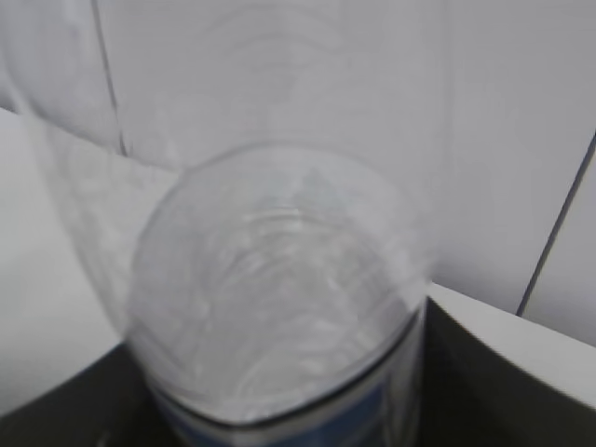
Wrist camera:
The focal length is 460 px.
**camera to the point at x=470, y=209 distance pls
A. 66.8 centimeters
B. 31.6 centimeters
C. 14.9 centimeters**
B. 31.6 centimeters

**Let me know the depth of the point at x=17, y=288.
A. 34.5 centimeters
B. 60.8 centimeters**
A. 34.5 centimeters

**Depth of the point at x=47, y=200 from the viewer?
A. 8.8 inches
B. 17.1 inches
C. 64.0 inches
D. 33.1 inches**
B. 17.1 inches

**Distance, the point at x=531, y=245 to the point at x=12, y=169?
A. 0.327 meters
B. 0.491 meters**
B. 0.491 meters

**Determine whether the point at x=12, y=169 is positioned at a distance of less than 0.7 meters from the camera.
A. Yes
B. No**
A. Yes

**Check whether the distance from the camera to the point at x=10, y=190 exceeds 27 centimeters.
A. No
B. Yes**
B. Yes

